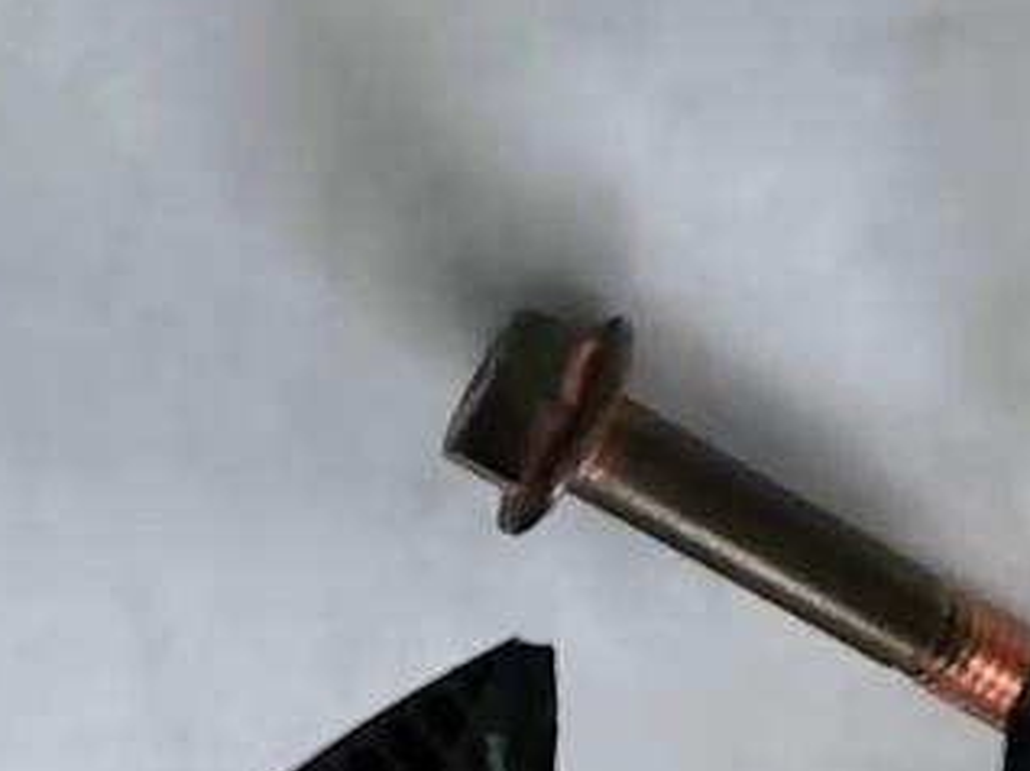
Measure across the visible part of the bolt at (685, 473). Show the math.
Real size ≈ 5.0 cm
Edges: (467, 386), (951, 580)
Size in the image = √((951 − 467)² + (580 − 386)²) = 521 px
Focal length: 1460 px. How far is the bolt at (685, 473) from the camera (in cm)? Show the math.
Depth = focal length × real size / size in the image = 1460 × 5.0 / 521 = 14.0 cm
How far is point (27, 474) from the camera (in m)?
0.154
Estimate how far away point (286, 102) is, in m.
0.133
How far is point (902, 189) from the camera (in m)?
0.128
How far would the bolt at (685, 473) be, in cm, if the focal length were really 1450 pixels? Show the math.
Depth = focal length × real size / size in the image = 1450 × 5.0 / 521 = 13.9 cm
